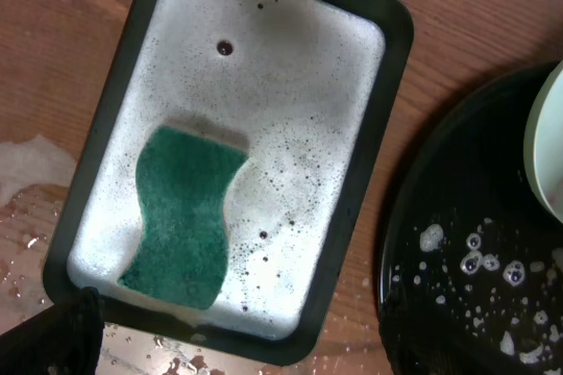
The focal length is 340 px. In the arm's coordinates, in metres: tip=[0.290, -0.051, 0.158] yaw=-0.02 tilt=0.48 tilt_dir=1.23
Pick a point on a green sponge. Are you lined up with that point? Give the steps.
Green sponge: pixel (188, 167)
Spot straight below the gripper: (205, 234)
Gap right in the picture ≈ -0.013 m
Gap up in the picture ≈ 0.048 m
Picture right, in the arm's axes = (cos(yaw), sin(yaw)) = (cos(-0.02), sin(-0.02)) = (1.000, -0.020)
Picture up, in the arm's axes = (-sin(yaw), cos(yaw)) = (0.020, 1.000)
Move = gap right * picture right + gap up * picture up = -0.013 * (1.000, -0.020) + 0.048 * (0.020, 1.000) = (-0.012, 0.048) m
New position = tip + move = (0.290, -0.051) + (-0.012, 0.048) = (0.278, -0.003) m
Length of the move = sqrt((-0.012)^2 + 0.048^2) = 0.049 m
Lined up (within 0.02 m)? 0.049 >= 0.02, so no
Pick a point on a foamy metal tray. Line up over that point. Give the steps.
Foamy metal tray: pixel (268, 74)
Spot straight below the gripper: (205, 234)
Gap right in the picture ≈ 0.045 m
Gap up in the picture ≈ 0.118 m
Picture right, in the arm's axes = (cos(yaw), sin(yaw)) = (cos(-0.02), sin(-0.02)) = (1.000, -0.020)
Picture up, in the arm's axes = (-sin(yaw), cos(yaw)) = (0.020, 1.000)
Move = gap right * picture right + gap up * picture up = 0.045 * (1.000, -0.020) + 0.118 * (0.020, 1.000) = (0.047, 0.117) m
New position = tip + move = (0.290, -0.051) + (0.047, 0.117) = (0.337, 0.066) m
Length of the move = sqrt(0.047^2 + 0.117^2) = 0.126 m
Already lined up (within 0.02 m)? 0.126 >= 0.02, so no
